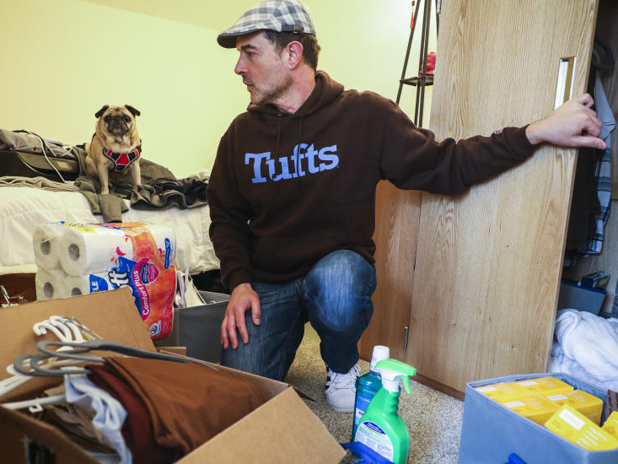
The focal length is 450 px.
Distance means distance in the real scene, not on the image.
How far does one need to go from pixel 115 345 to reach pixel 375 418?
0.51 m

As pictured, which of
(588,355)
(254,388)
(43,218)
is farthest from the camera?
(43,218)

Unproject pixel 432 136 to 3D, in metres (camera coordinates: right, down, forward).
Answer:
(0.35, -0.27, 1.32)

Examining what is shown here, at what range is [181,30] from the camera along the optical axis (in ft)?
11.1

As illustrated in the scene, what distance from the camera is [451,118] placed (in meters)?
1.42

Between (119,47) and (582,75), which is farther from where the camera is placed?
(119,47)

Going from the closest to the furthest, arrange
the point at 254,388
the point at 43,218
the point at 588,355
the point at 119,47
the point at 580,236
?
the point at 254,388 < the point at 588,355 < the point at 580,236 < the point at 43,218 < the point at 119,47

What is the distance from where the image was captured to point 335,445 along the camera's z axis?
0.73 metres

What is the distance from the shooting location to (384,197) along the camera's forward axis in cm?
160

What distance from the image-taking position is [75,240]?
46.2 inches

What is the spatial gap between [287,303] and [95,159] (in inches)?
58.3

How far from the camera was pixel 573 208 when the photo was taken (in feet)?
4.36

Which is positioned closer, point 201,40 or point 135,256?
point 135,256

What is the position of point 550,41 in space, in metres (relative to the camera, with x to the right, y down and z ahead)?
(0.60, -0.48, 1.20)

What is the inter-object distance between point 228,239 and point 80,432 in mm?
776

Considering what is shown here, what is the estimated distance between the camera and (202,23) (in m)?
3.46

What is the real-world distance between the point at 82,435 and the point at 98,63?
2986 millimetres

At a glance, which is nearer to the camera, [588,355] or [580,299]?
[588,355]

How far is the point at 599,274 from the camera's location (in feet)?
4.73

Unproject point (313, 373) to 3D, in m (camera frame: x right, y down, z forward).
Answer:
(0.01, 0.47, 1.50)

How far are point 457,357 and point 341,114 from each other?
2.59 feet

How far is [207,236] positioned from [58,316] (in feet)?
4.58

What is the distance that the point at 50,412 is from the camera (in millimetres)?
671
